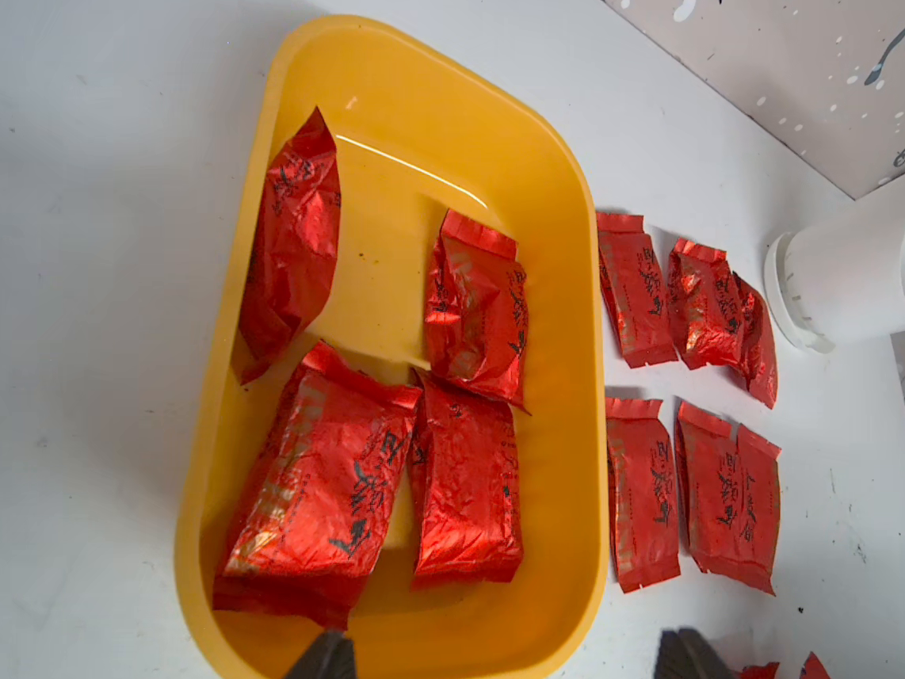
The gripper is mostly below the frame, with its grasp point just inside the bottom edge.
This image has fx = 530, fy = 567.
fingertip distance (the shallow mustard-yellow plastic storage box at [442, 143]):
24.8 centimetres
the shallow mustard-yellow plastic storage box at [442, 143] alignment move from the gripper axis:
3.7 centimetres to the left / 5.1 centimetres up
